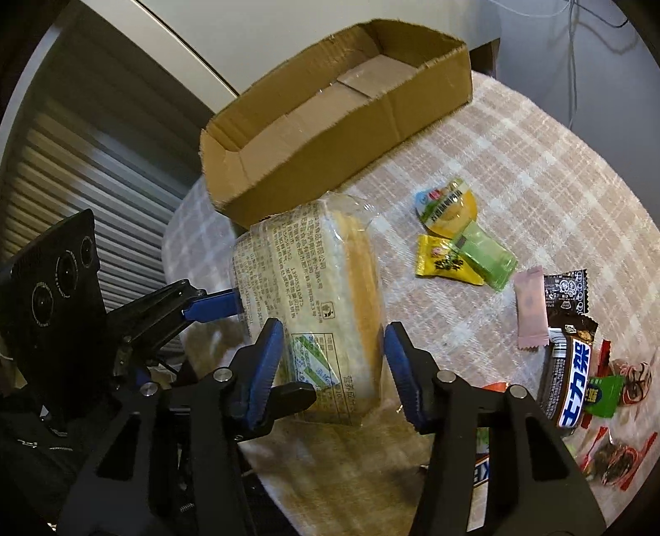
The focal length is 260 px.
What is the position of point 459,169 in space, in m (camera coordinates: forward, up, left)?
(0.167, 0.074, -0.099)

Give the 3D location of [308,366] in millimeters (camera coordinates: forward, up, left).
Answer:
(111, -45, 10)

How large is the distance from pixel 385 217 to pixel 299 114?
0.181 metres

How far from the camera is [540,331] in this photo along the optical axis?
0.108 meters

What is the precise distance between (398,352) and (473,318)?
0.075 meters

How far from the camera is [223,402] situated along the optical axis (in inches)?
2.62

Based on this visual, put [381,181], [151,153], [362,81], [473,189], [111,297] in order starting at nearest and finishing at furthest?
[473,189]
[381,181]
[362,81]
[151,153]
[111,297]

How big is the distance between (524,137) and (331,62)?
23.3 centimetres

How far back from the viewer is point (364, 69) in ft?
0.791

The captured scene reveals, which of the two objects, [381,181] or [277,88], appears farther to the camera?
[277,88]

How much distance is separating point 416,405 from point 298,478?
0.509ft

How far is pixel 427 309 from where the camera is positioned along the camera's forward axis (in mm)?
154

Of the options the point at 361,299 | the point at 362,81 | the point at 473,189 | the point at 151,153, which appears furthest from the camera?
the point at 151,153

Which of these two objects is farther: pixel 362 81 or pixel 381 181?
pixel 362 81

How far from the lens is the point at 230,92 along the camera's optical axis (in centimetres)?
26.6

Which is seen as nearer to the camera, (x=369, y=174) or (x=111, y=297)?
(x=369, y=174)

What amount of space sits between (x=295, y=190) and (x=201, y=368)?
193mm

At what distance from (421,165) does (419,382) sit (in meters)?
0.166

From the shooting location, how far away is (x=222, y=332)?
0.219 metres

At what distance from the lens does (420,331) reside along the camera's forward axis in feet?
0.497

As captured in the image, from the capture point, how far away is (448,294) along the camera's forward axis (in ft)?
0.493

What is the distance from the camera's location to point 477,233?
0.142m

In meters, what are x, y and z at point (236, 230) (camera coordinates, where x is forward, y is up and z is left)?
(0.248, 0.038, 0.095)
